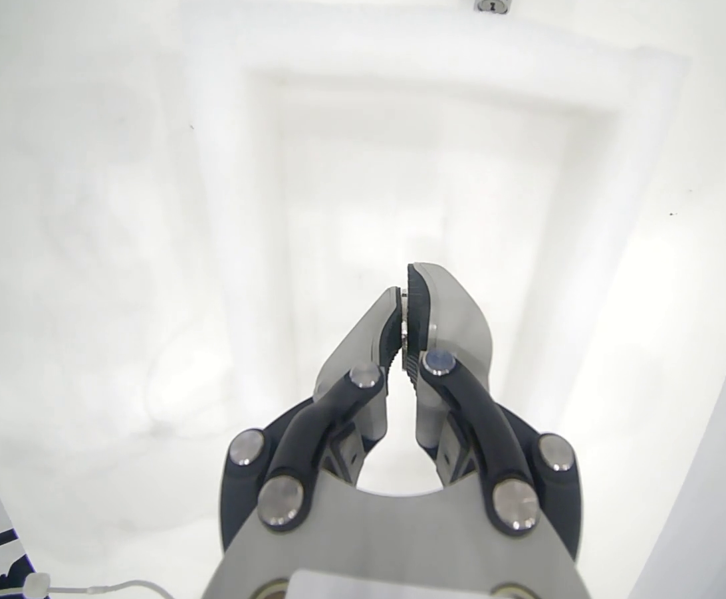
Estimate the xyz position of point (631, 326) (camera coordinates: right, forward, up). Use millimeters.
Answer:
(191, 210, -19)

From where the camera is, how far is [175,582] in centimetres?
28.8

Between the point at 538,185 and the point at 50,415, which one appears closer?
the point at 538,185

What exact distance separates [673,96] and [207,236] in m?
0.29

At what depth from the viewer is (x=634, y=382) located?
0.737 feet

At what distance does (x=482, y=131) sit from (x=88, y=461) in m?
0.36

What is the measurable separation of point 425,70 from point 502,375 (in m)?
0.20

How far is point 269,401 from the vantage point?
0.23m

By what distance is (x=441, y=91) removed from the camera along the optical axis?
17.0 centimetres

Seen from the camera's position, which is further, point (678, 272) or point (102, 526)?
point (102, 526)

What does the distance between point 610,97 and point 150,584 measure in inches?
20.40

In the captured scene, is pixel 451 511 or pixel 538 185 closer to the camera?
pixel 451 511

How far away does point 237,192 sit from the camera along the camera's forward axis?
18.6 cm

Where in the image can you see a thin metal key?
(406, 304)

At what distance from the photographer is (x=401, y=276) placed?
201 mm

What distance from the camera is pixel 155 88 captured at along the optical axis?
0.559ft

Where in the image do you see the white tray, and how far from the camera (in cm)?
(656, 76), 16.3 cm

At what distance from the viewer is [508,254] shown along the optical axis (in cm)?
19.7

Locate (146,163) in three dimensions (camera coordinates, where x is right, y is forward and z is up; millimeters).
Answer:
(-121, 182, 76)
